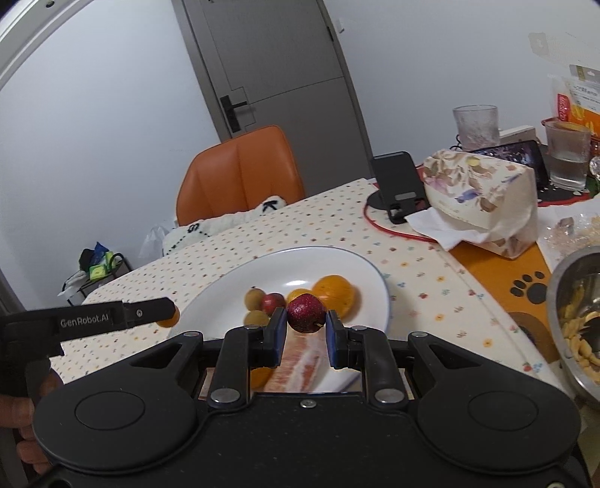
How far is the stand at <399, 184> from where the picture was taken? Give it in millimeters. -> It's about 379mm away.
Which has the larger depth value, the floral tissue box at <480, 195> or the plate at <233, 285>? -> It would be the plate.
How much distance separates the camera from pixel <133, 217>? Give it in millimeters. -> Roughly 1643mm from the viewpoint.
Quick one: the dark red fruit at <306, 312> or pixel <472, 451>, which is farther out from the camera? -> The dark red fruit at <306, 312> is the more distant one.
Compute the norm of the vector from the stand at <399, 184> to the floral tissue box at <480, 195>. Give it in millimeters. -> About 156mm, straight-line.
depth of pixel <437, 207>
Give it in millimeters. -> Depth: 298mm.
Is pixel <272, 273> in excess of 600mm from the lens? (yes/no) -> No
What depth would a depth sensor at the camera report for pixel <492, 145>? Give it in millimeters. -> 333mm from the camera.
